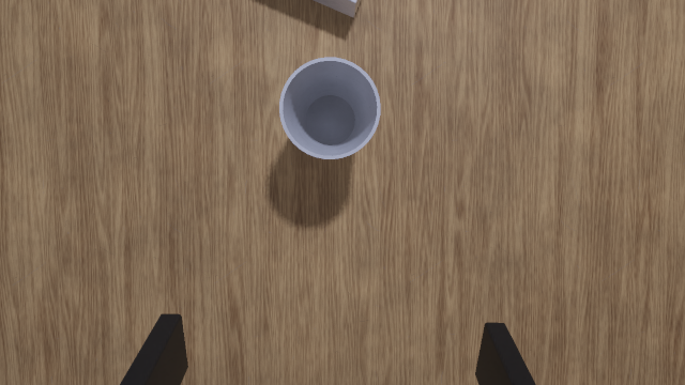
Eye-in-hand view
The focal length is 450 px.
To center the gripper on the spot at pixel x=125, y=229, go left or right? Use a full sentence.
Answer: The spot at pixel x=125, y=229 is positioned to the gripper's left.
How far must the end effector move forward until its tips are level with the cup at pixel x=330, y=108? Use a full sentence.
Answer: Projected onto the approach axis, the distance from the fingertips to the cup at pixel x=330, y=108 comes to 37.1 cm.
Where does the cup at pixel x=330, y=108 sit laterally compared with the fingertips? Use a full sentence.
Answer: Measured sideways from the fingers, the position of the cup at pixel x=330, y=108 is 1.1 cm to the left.
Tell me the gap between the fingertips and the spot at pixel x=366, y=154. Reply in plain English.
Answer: Straight-line range from the fingertips to the spot at pixel x=366, y=154: 36.4 cm.
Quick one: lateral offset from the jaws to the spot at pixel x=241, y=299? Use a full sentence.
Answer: Relative to the jaws, the side-to-side position of the spot at pixel x=241, y=299 is 11.1 cm to the left.
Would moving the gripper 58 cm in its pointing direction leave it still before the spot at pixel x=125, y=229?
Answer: Nope
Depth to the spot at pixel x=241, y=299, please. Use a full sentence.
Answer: The z-distance from the camera to the spot at pixel x=241, y=299 is 50.4 cm.
